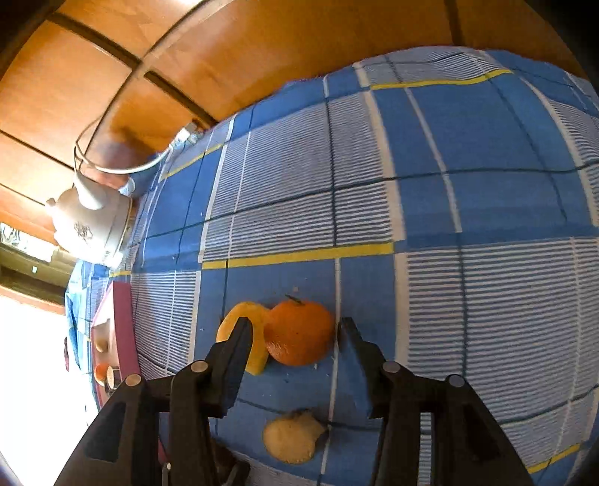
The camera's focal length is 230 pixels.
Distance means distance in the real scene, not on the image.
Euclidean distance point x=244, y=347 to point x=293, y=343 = 1 in
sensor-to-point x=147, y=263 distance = 10 in
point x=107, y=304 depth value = 11 in
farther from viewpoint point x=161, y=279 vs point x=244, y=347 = Point x=161, y=279
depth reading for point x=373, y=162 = 6 in
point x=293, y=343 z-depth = 4 in
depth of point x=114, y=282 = 10 in
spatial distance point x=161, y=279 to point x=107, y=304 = 7 in
